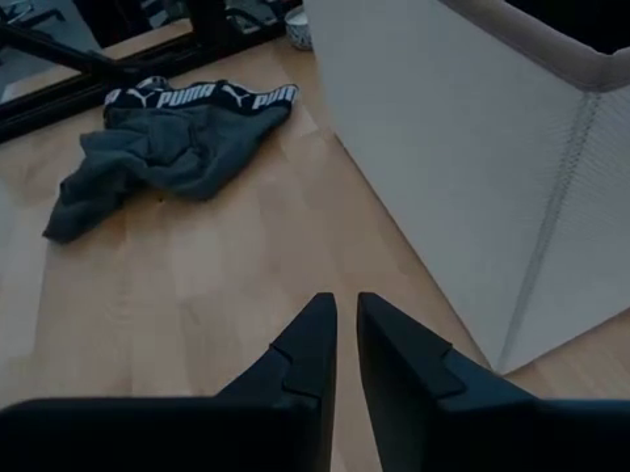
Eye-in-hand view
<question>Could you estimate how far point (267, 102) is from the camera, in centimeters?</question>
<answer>47.7 centimeters</answer>
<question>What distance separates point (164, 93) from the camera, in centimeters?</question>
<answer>51.3 centimeters</answer>
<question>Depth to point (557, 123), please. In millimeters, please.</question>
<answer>126 millimeters</answer>
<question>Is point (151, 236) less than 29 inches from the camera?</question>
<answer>Yes</answer>
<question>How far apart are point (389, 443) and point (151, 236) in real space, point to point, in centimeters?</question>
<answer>37.1 centimeters</answer>
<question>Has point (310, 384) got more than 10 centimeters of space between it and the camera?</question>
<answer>No</answer>
